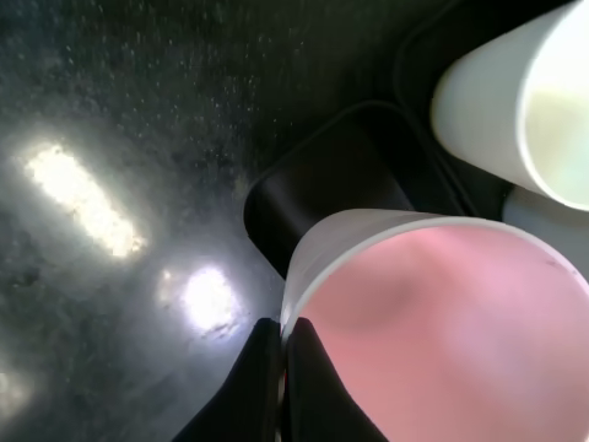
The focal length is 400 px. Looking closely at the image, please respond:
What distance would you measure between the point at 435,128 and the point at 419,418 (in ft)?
0.498

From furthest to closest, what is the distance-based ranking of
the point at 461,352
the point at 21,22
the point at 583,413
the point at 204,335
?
the point at 204,335 > the point at 21,22 > the point at 461,352 > the point at 583,413

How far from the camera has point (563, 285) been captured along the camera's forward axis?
0.105 metres

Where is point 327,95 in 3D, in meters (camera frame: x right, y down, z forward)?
(0.017, -0.069, 0.222)

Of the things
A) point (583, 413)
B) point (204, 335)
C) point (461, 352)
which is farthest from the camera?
point (204, 335)

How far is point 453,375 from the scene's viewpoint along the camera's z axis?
140 mm

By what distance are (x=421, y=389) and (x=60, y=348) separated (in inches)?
7.56

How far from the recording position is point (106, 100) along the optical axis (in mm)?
196

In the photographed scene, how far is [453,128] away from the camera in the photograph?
0.201 meters

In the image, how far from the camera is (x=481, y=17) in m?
0.231

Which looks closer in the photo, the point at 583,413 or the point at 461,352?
the point at 583,413

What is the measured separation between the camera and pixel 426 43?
0.745ft

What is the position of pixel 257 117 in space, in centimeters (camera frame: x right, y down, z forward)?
(-2.1, -5.6, 21.6)

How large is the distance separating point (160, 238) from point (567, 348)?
18.3cm

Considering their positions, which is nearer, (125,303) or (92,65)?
(92,65)

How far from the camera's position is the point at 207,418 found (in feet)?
0.199

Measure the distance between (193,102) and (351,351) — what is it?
0.146 meters

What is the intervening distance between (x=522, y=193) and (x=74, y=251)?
25.0 cm

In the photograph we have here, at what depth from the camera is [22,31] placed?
0.182 meters

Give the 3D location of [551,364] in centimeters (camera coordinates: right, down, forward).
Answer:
(7.3, 4.1, 11.8)

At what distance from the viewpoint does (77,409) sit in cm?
22.3

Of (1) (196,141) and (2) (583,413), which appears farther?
(1) (196,141)

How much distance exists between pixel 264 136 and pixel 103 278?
0.390 ft
